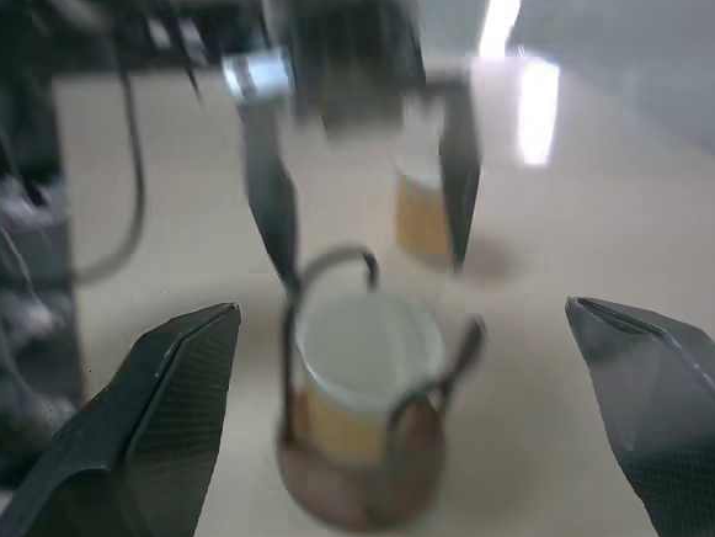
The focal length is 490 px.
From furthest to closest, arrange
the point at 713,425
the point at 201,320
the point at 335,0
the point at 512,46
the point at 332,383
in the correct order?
the point at 512,46
the point at 332,383
the point at 335,0
the point at 201,320
the point at 713,425

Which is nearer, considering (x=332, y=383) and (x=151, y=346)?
(x=151, y=346)

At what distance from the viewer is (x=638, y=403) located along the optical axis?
3.07 inches

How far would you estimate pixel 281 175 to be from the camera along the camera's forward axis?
190 mm

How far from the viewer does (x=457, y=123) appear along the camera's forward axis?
0.191 metres

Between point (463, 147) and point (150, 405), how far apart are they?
0.520ft

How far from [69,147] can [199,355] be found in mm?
502

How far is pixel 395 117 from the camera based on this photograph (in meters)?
0.187

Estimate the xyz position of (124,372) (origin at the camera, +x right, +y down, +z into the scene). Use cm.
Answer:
(-3.4, 1.5, 7.0)

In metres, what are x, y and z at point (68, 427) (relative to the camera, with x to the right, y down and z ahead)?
(-0.037, 0.021, 0.062)

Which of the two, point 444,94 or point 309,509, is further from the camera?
point 309,509

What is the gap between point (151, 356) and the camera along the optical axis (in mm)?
73

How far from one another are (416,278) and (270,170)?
0.247m

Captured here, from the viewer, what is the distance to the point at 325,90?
0.175 metres

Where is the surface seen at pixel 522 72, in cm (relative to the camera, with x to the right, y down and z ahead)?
(28.8, -34.3, 84.7)

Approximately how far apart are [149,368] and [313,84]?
0.132 meters

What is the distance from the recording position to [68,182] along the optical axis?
1.502ft

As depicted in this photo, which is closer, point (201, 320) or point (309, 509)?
point (201, 320)

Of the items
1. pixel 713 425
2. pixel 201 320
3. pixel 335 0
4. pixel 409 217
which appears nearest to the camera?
pixel 713 425

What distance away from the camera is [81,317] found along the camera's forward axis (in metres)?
0.353

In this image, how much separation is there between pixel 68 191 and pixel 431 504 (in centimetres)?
41.1

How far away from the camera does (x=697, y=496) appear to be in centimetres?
6.6
